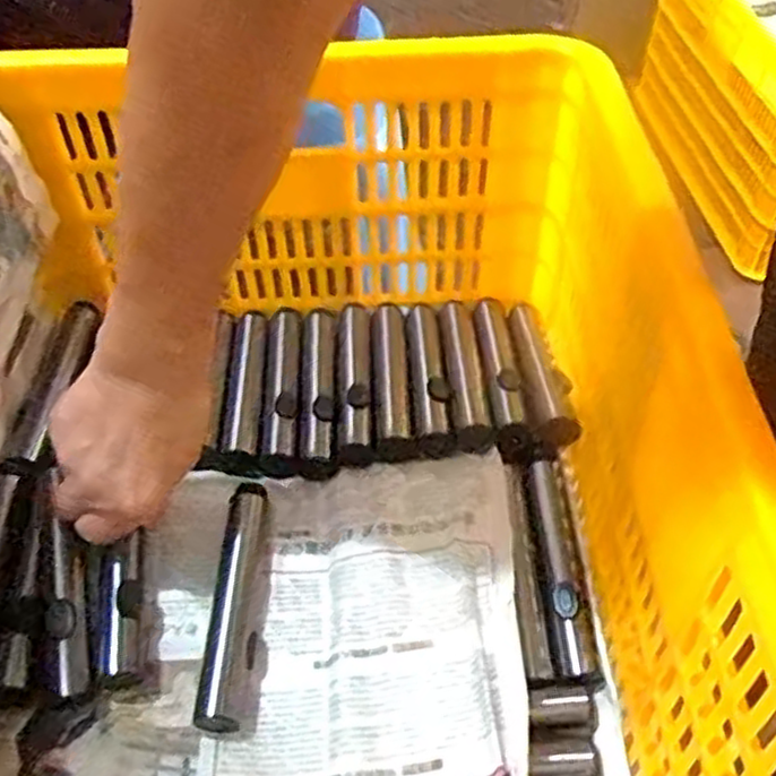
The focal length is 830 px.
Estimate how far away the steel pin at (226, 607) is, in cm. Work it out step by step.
Opposite edges: (249, 482), (215, 733)
Physical size ≈ 15.3 cm
Size in pixels = √((249 − 215)² + (733 − 482)²) = 253 px
Distance from the camera = focal length × physical size ÷ size in pixels = 830 × 15.3 ÷ 253 = 50.2 cm
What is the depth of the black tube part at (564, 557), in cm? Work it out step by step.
Opposite edges: (543, 458), (577, 681)
Physical size ≈ 14.0 cm
Size in pixels = √((577 − 543)² + (681 − 458)²) = 226 px
Distance from the camera = focal length × physical size ÷ size in pixels = 830 × 14.0 ÷ 226 = 51.4 cm
